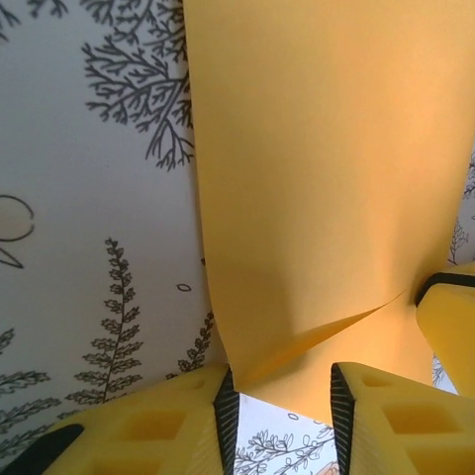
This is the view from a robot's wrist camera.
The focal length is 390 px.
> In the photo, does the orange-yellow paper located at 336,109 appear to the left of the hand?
No.
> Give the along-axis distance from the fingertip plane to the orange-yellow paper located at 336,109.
2.1cm.
